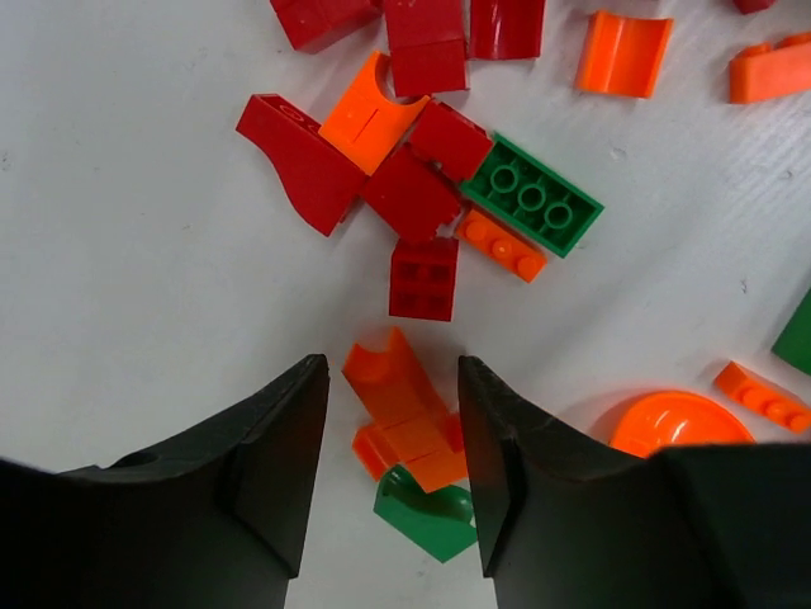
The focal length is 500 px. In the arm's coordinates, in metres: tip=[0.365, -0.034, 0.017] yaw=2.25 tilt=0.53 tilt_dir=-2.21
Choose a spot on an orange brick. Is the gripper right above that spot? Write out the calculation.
Orange brick: at (741, 386)
Spot straight below the gripper: (389, 365)
Gap right in the picture ≈ 0.097 m
Gap up in the picture ≈ 0.001 m
Picture right, in the arm's axes = (cos(yaw), sin(yaw)) = (cos(2.25), sin(2.25)) = (-0.628, 0.778)
Picture up, in the arm's axes = (-sin(yaw), cos(yaw)) = (-0.778, -0.628)
Move = gap right × picture right + gap up × picture up = 0.097 × (-0.628, 0.778) + 0.001 × (-0.778, -0.628) = (-0.062, 0.075) m
Target = tip + move = (0.365, -0.034) + (-0.062, 0.075) = (0.303, 0.041) m
Distance to move = √((-0.062)² + 0.075²) = 0.097 m
Lined up (within 0.02 m)? 0.097 ≥ 0.02, so no
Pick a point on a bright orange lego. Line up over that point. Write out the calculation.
Bright orange lego: at (624, 51)
Spot straight below the gripper: (389, 365)
Gap right in the picture ≈ 0.054 m
Gap up in the picture ≈ 0.083 m
Picture right, in the arm's axes = (cos(yaw), sin(yaw)) = (cos(2.25), sin(2.25)) = (-0.628, 0.778)
Picture up, in the arm's axes = (-sin(yaw), cos(yaw)) = (-0.778, -0.628)
Move = gap right × picture right + gap up × picture up = 0.054 × (-0.628, 0.778) + 0.083 × (-0.778, -0.628) = (-0.098, -0.010) m
Target = tip + move = (0.365, -0.034) + (-0.098, -0.010) = (0.267, -0.044) m
Distance to move = √((-0.098)² + (-0.010)²) = 0.099 m
Lined up before the move (within 0.02 m)? 0.099 ≥ 0.02, so no
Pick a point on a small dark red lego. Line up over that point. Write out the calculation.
Small dark red lego: at (423, 269)
Spot straight below the gripper: (389, 365)
Gap right in the picture ≈ 0.012 m
Gap up in the picture ≈ 0.035 m
Picture right, in the arm's axes = (cos(yaw), sin(yaw)) = (cos(2.25), sin(2.25)) = (-0.628, 0.778)
Picture up, in the arm's axes = (-sin(yaw), cos(yaw)) = (-0.778, -0.628)
Move = gap right × picture right + gap up × picture up = 0.012 × (-0.628, 0.778) + 0.035 × (-0.778, -0.628) = (-0.035, -0.013) m
Target = tip + move = (0.365, -0.034) + (-0.035, -0.013) = (0.330, -0.047) m
Distance to move = √((-0.035)² + (-0.013)²) = 0.037 m
Lined up before the move (within 0.02 m)? 0.037 ≥ 0.02, so no
